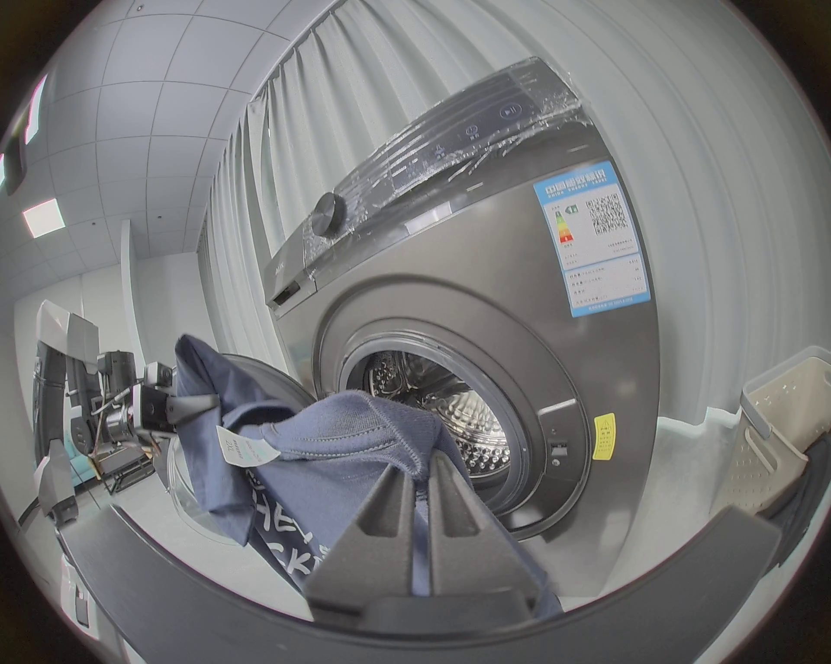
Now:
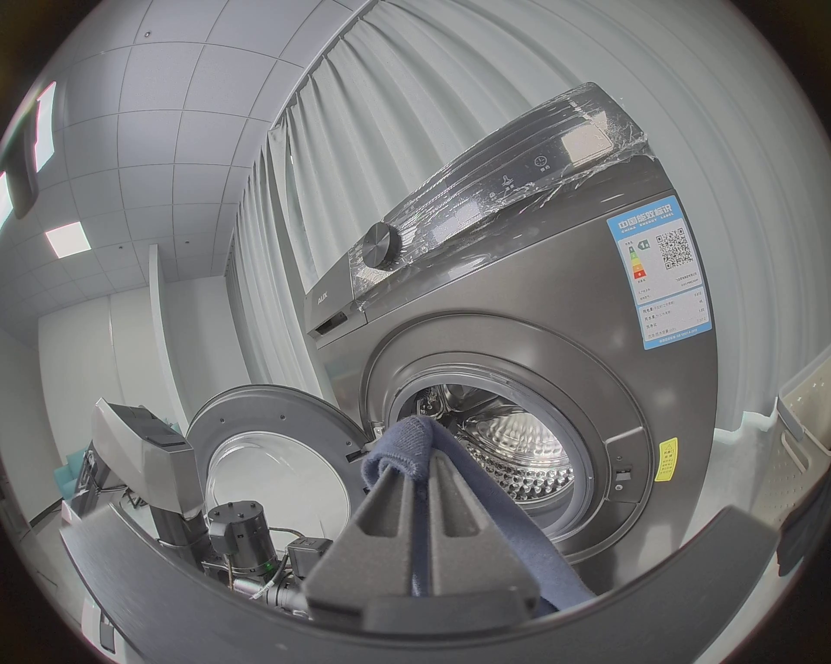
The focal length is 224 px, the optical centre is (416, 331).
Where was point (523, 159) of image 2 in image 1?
[456, 129]
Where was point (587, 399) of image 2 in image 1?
[517, 367]
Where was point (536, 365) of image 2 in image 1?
[467, 331]
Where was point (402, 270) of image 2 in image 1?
[345, 238]
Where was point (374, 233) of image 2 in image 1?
[323, 202]
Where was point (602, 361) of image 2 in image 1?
[530, 327]
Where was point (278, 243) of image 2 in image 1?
[249, 218]
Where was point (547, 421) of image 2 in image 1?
[479, 389]
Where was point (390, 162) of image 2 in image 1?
[365, 139]
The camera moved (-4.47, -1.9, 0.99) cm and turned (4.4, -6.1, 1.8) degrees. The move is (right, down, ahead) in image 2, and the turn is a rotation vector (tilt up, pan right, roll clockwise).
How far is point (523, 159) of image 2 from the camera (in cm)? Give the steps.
In image 1: (456, 129)
Lens distortion: too large to triangulate
Depth ~ 15.5 cm
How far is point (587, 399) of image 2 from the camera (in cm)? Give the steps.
In image 1: (517, 367)
Lens distortion: too large to triangulate
Depth ~ 17.7 cm
